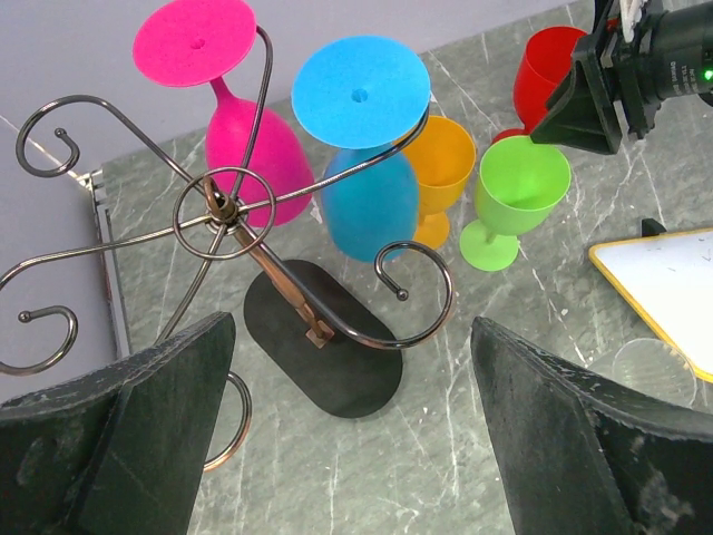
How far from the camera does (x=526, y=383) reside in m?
0.105

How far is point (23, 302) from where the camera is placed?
0.443m

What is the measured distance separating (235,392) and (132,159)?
388 millimetres

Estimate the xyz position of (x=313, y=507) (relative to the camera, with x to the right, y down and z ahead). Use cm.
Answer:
(-4.5, 25.6, 46.7)

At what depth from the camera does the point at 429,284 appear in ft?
1.792

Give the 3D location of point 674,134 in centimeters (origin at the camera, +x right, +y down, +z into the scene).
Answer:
(44.4, -18.9, 59.9)

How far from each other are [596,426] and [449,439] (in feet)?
1.449

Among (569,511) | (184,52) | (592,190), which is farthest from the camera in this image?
(592,190)

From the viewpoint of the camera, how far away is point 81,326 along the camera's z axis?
0.526 metres

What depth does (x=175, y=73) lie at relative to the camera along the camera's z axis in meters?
0.249

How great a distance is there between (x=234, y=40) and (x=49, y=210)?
1.457ft

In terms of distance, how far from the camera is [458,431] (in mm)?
483

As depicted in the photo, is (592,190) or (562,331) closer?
(562,331)

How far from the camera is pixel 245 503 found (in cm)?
47.3

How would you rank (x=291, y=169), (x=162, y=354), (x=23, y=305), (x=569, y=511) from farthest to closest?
(x=23, y=305) > (x=291, y=169) > (x=162, y=354) > (x=569, y=511)

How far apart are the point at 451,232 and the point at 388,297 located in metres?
0.121

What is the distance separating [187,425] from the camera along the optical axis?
0.114 metres

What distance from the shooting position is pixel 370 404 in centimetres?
48.5

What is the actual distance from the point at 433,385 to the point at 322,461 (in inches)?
5.98

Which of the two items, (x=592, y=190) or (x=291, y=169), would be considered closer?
(x=291, y=169)

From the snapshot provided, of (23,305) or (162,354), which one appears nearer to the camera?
(162,354)

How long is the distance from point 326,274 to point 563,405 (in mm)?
464

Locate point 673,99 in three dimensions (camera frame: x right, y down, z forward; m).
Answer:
(0.457, -0.245, 0.620)
